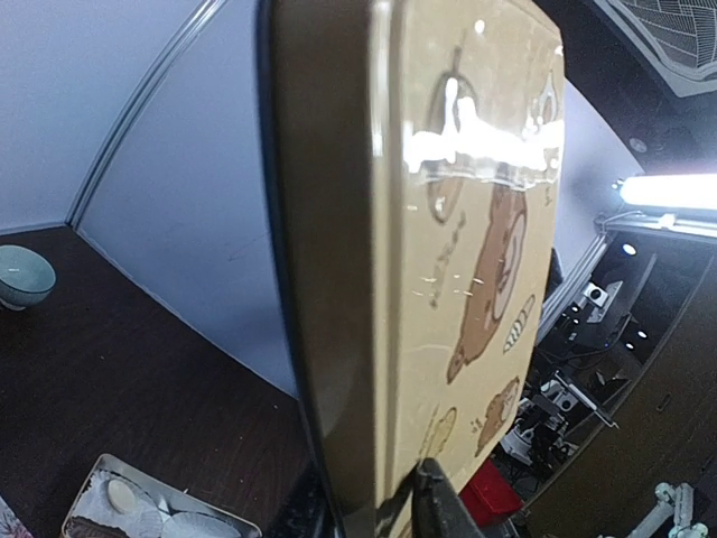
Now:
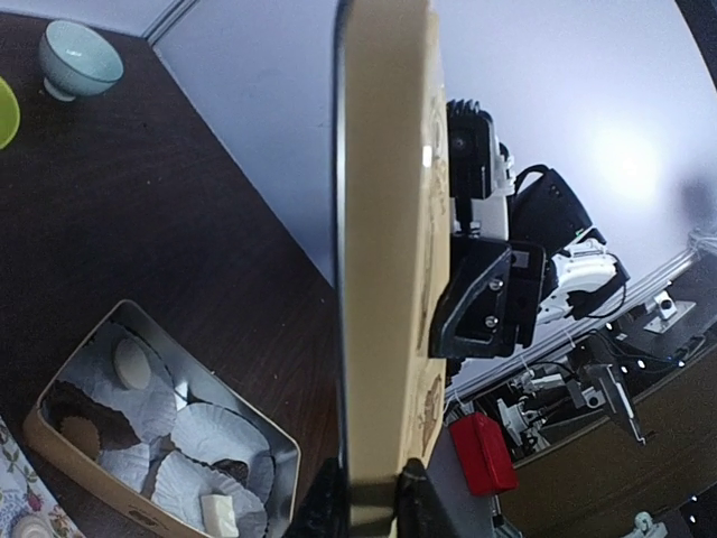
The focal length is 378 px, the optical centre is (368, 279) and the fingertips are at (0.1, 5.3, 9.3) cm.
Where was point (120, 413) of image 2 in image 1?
[120, 529]
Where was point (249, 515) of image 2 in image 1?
out of view
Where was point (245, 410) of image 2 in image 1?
[217, 513]
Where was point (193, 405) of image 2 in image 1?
[174, 515]
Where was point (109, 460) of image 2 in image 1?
out of view
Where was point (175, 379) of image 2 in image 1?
[156, 500]
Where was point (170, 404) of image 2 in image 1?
[157, 518]
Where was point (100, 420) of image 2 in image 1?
[107, 536]
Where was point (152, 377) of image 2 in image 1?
[139, 502]
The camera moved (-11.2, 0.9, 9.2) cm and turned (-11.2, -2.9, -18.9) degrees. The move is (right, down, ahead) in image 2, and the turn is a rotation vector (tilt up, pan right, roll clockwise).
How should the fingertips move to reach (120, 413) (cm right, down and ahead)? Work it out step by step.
Match in image 1: (120, 529)
Lens distortion: too large to triangulate
Depth ≈ 19.0 cm
Right of the camera ≈ -15.4 cm
Down from the camera ≈ 8.3 cm
From the fingertips = (right, down, depth) − fingertips = (-15.4, 8.3, 19.0) − (0.1, 5.3, 9.3) = (-15.5, 3.0, 9.7) cm
Between the fingers? no
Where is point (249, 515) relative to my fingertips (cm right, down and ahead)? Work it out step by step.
Match in image 1: out of view, so can't triangulate
Depth ≈ 24.1 cm
Right of the camera ≈ -9.1 cm
Down from the camera ≈ 18.0 cm
From the fingertips = (right, down, depth) − fingertips = (-9.1, 18.0, 24.1) − (0.1, 5.3, 9.3) = (-9.2, 12.7, 14.8) cm
Between the fingers? no
